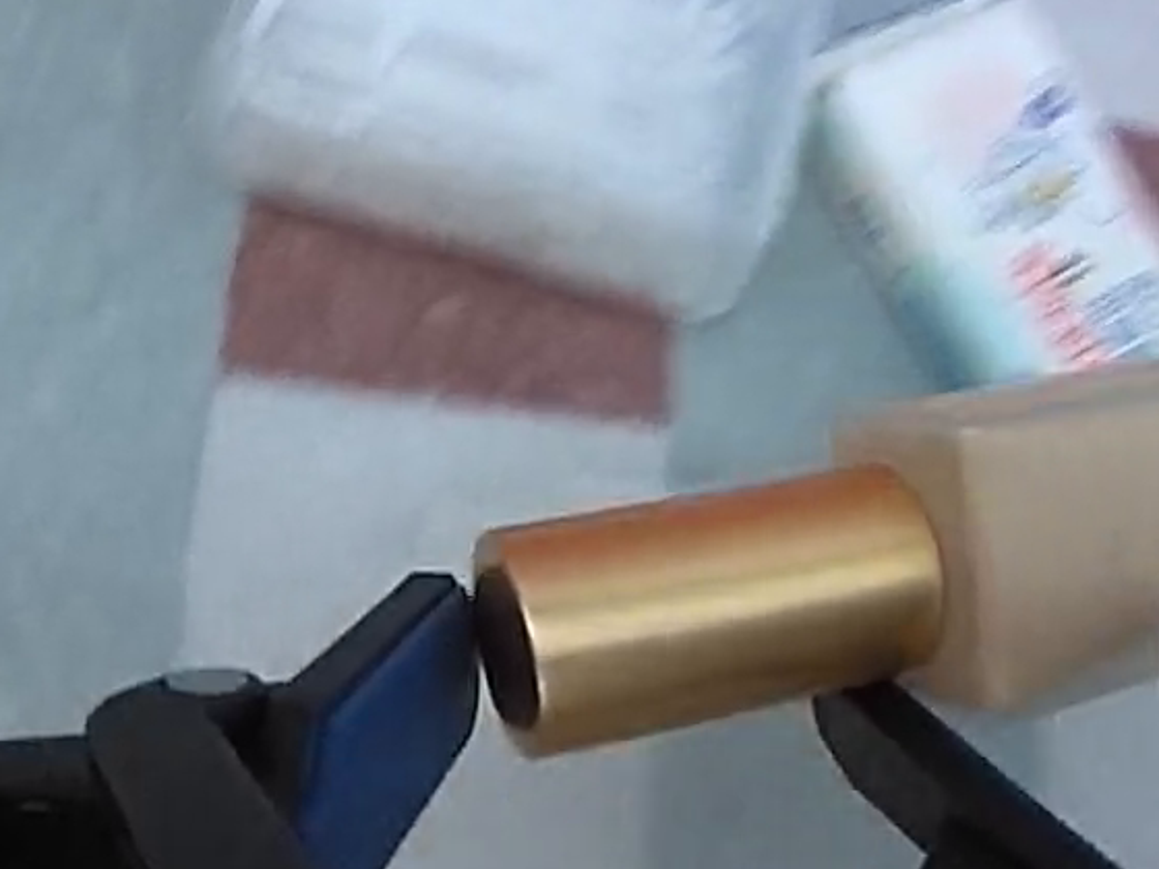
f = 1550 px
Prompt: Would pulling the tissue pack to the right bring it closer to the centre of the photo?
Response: no

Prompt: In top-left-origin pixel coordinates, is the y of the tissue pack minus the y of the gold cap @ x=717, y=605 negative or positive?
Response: negative

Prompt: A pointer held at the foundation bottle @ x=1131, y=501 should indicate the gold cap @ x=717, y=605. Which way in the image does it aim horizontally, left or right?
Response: left

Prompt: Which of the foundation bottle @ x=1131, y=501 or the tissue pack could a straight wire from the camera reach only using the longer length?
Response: the tissue pack

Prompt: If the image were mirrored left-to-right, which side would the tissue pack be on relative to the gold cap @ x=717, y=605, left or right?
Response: left

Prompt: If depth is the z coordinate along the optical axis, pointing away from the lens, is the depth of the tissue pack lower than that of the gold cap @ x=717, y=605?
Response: no

